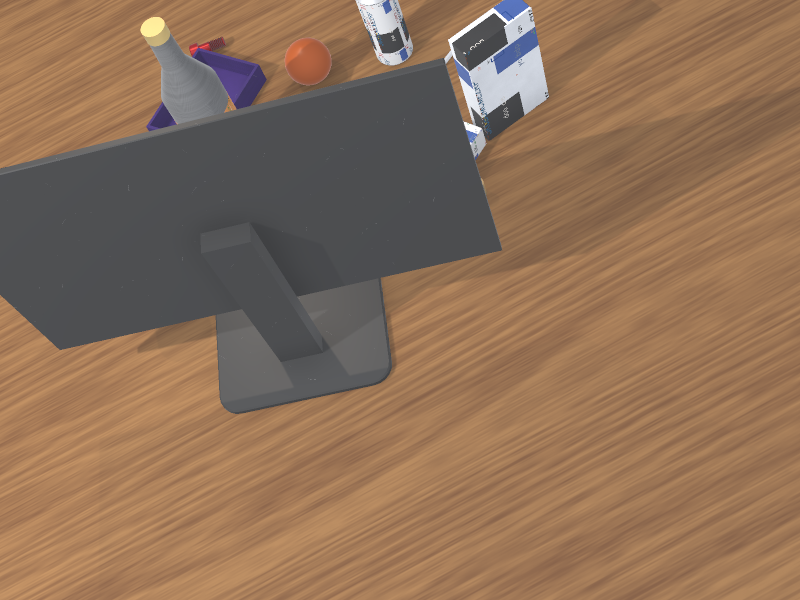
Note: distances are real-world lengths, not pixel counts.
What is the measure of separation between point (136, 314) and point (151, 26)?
1.108ft

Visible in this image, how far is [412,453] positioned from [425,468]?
0.025 meters

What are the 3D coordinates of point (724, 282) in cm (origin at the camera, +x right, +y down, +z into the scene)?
(38.3, -2.1, 142.8)

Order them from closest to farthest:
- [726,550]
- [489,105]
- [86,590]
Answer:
[726,550]
[86,590]
[489,105]

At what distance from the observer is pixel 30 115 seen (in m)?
1.816

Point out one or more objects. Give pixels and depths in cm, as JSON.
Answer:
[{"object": "ball", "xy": [308, 61], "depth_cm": 166.3}, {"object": "bolt", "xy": [208, 45], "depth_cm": 177.3}]

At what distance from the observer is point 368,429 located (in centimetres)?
144.3

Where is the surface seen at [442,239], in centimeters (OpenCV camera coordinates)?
(4.8, -6.8, 135.4)

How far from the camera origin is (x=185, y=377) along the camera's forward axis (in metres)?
1.536

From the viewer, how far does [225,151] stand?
1172 millimetres

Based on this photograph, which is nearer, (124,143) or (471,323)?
(124,143)

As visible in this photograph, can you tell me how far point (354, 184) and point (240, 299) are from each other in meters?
0.213

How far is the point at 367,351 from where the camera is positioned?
1482 millimetres

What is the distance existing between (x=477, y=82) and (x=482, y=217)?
0.817 ft

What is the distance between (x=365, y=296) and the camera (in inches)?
59.84

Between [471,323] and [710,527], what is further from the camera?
[471,323]

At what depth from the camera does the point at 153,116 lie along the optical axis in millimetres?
1711

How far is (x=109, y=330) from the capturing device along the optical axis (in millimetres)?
1439
